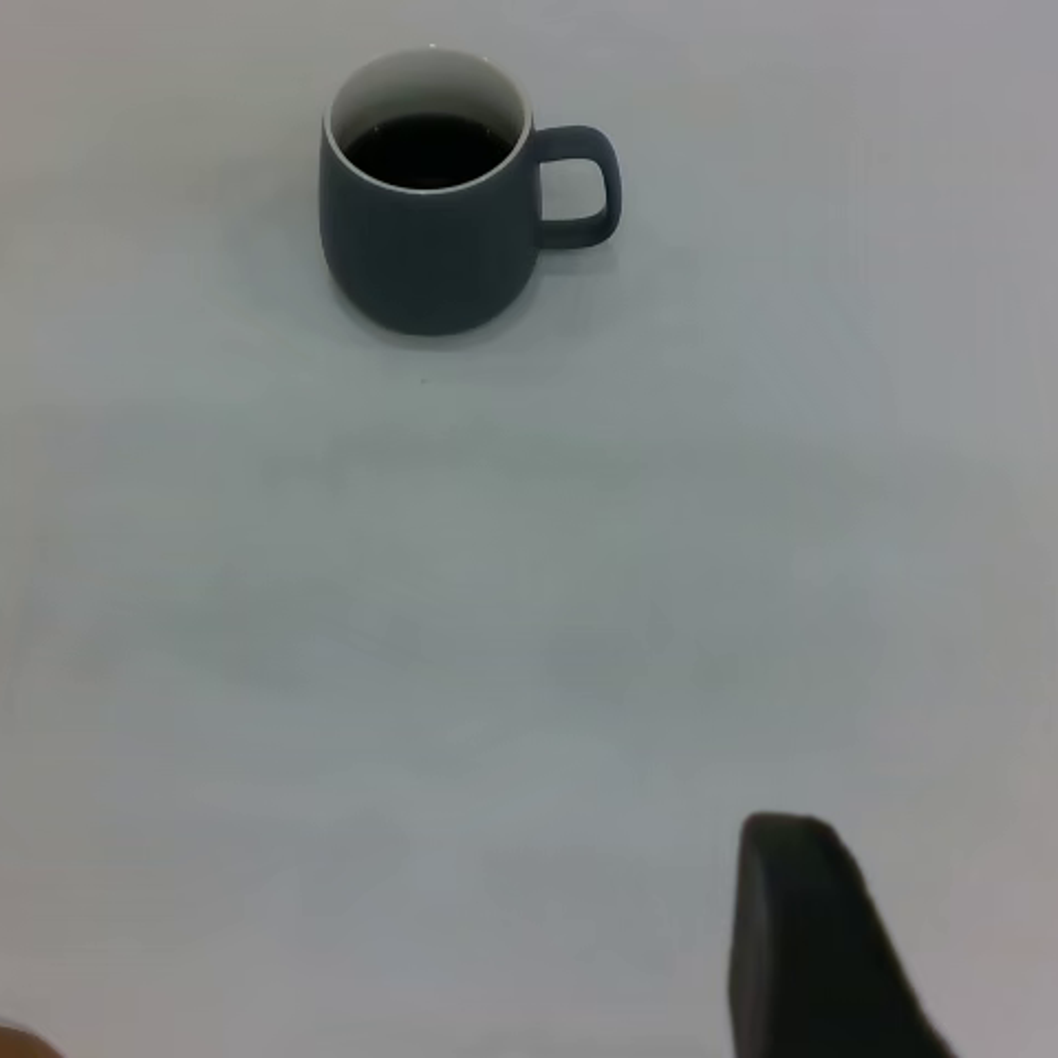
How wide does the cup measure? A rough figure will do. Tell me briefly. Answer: Somewhere near 107 mm.
